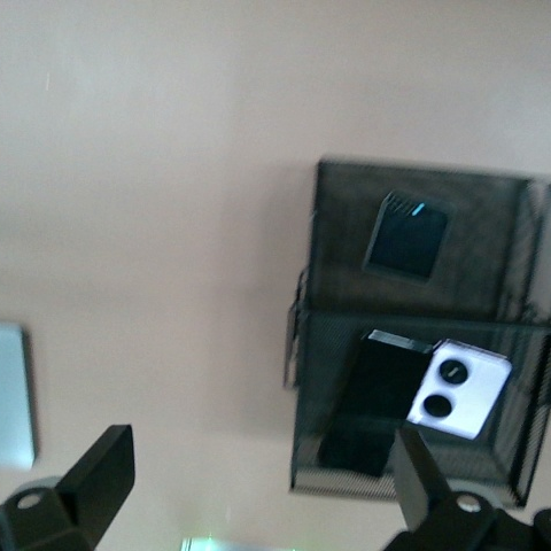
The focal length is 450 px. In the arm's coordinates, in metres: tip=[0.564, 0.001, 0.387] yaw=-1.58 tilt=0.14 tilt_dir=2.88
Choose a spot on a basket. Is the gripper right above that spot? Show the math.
Basket: pixel (432, 172)
Spot straight below the gripper: (296, 246)
Offset right in the image: about 0.159 m
Offset up in the image: about 0.086 m
Image right, in the arm's axes = (cos(yaw), sin(yaw)) = (cos(-1.58), sin(-1.58)) = (-0.009, -1.000)
Image up, in the arm's axes = (-sin(yaw), cos(yaw)) = (1.000, -0.009)
Move = offset right * image right + offset up * image up = 0.159 * (-0.009, -1.000) + 0.086 * (1.000, -0.009) = (0.085, -0.160) m
New position = tip + move = (0.564, 0.001) + (0.085, -0.160) = (0.649, -0.159) m
Length of the move = sqrt(0.085^2 + (-0.160)^2) = 0.181 m
Lined up (within 0.02 m)? 0.181 >= 0.02, so no
